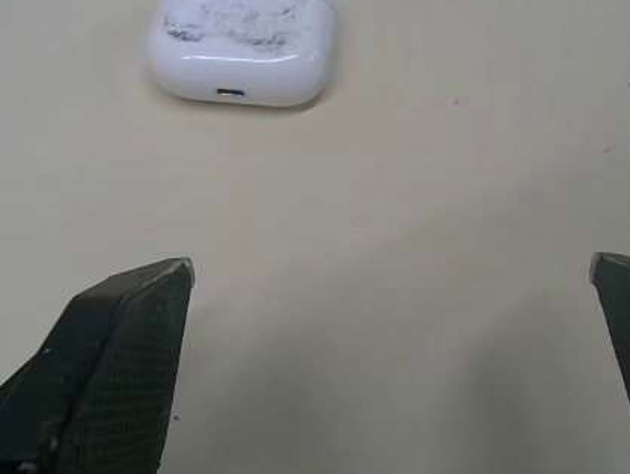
I want to know how far point (490, 400) is from the camera. Answer in cm. -> around 12.1 cm
how far away is point (263, 332) from the camera in this shot
Answer in cm. -> around 12.6 cm
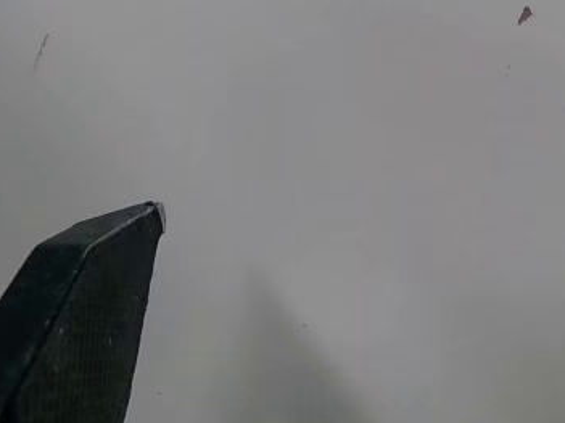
I want to know how far point (416, 393) is from the camera. Answer in cm. -> around 12.2 cm
how far away is point (20, 95) from the camera in this shot
Answer in cm. -> around 19.6 cm
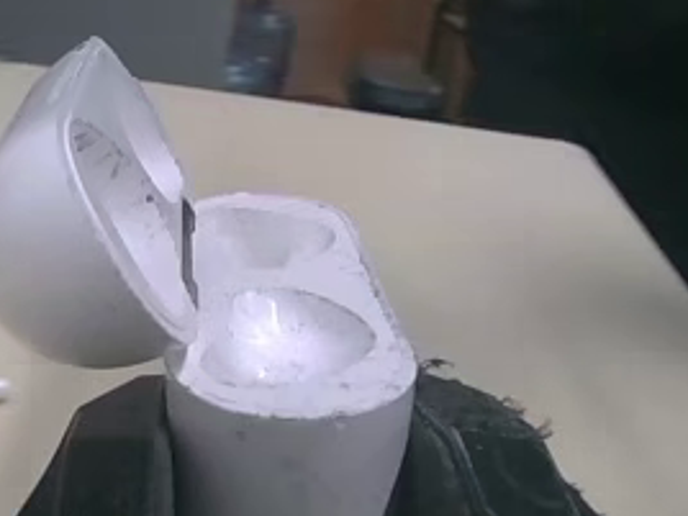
I want to know how far point (471, 409) is from the camera. Answer in cm. -> around 8.5 cm
how far away is point (73, 168) from the camera in this shot
Answer in cm. -> around 8.0 cm
